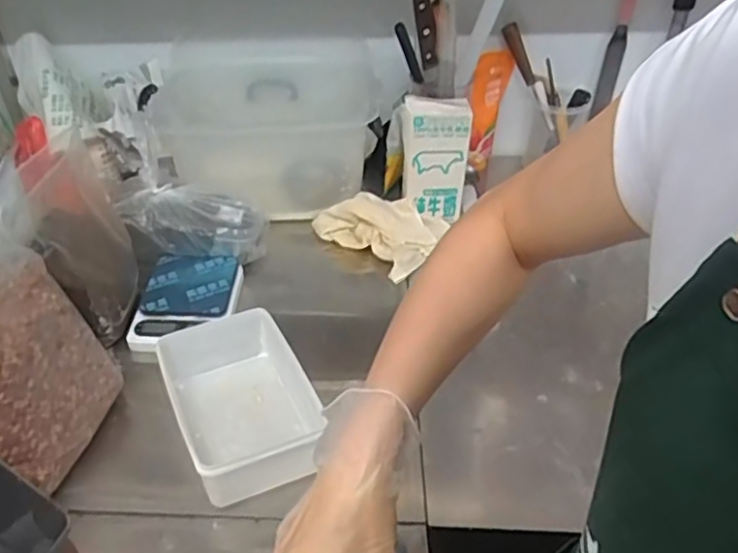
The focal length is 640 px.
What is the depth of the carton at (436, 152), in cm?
102.6
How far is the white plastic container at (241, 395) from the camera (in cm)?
74.9
